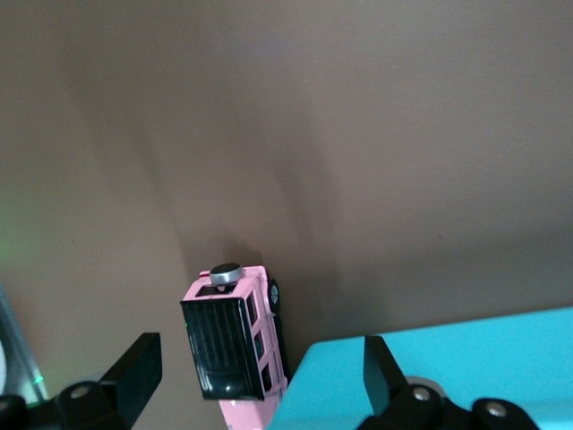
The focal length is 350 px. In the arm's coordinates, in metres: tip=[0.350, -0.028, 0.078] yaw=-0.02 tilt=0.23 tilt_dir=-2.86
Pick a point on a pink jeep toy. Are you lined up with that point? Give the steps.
Pink jeep toy: at (235, 339)
Going straight down, the gripper lands at: (296, 284)
Gap right in the picture ≈ -0.025 m
Gap up in the picture ≈ -0.014 m
Picture right, in the arm's axes = (cos(yaw), sin(yaw)) = (cos(-0.02), sin(-0.02)) = (1.000, -0.020)
Picture up, in the arm's axes = (-sin(yaw), cos(yaw)) = (0.020, 1.000)
Move = gap right × picture right + gap up × picture up = -0.025 × (1.000, -0.020) + (-0.014) × (0.020, 1.000) = (-0.025, -0.013) m
Target = tip + move = (0.350, -0.028) + (-0.025, -0.013) = (0.325, -0.041) m
Length of the move = √((-0.025)² + (-0.013)²) = 0.028 m
Lined up (within 0.02 m)? 0.028 ≥ 0.02, so no
